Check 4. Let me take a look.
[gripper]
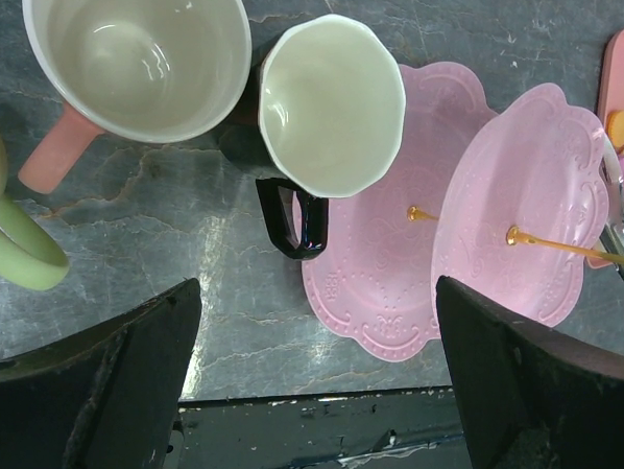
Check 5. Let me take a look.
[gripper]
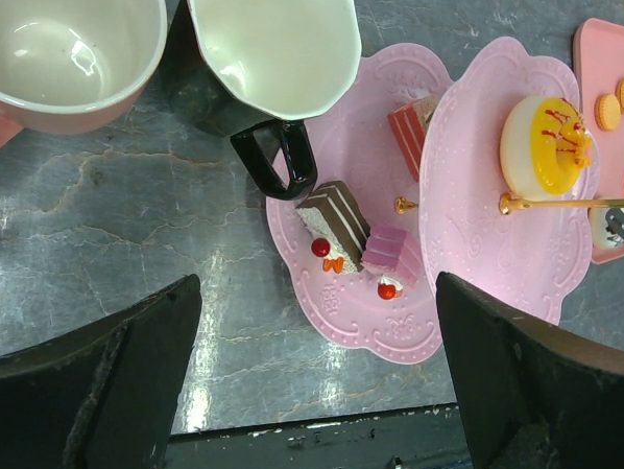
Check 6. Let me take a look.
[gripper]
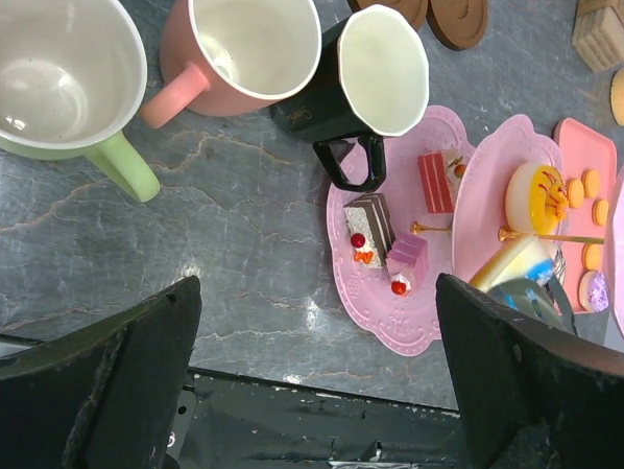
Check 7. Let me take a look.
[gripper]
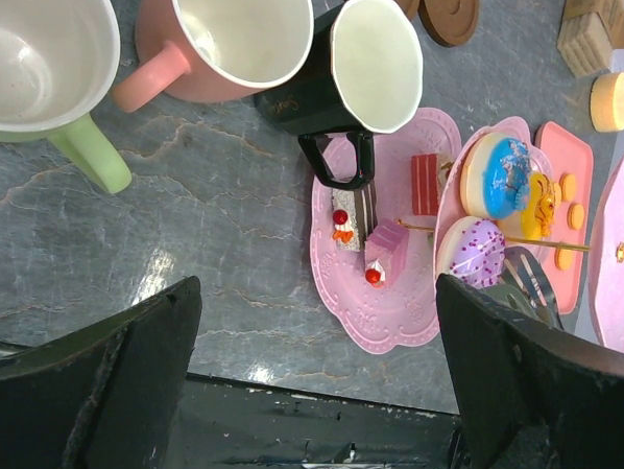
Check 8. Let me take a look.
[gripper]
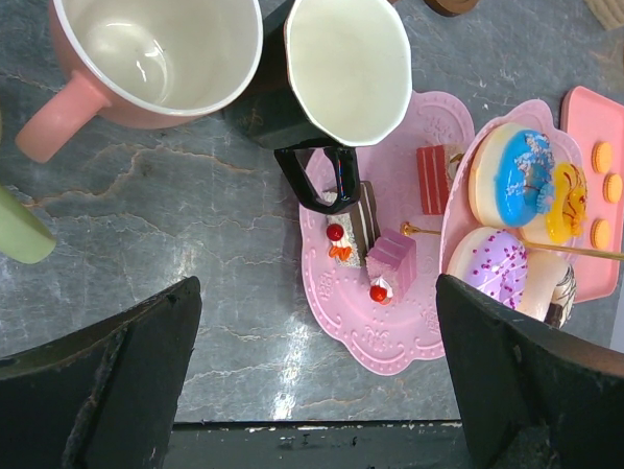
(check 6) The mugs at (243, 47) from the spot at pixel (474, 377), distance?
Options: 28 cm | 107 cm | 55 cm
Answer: 28 cm
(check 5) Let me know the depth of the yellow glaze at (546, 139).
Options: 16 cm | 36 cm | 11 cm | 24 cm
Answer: 24 cm
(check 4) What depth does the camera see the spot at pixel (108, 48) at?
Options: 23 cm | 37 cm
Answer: 23 cm
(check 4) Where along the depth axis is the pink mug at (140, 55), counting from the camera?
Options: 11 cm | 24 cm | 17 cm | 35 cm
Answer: 24 cm
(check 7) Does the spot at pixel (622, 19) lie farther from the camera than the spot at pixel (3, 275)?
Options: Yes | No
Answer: Yes
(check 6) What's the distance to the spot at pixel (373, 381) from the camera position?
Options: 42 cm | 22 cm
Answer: 42 cm
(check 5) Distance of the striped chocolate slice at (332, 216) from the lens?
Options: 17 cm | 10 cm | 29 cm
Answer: 29 cm
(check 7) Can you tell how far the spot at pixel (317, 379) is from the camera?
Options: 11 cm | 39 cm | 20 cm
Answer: 39 cm
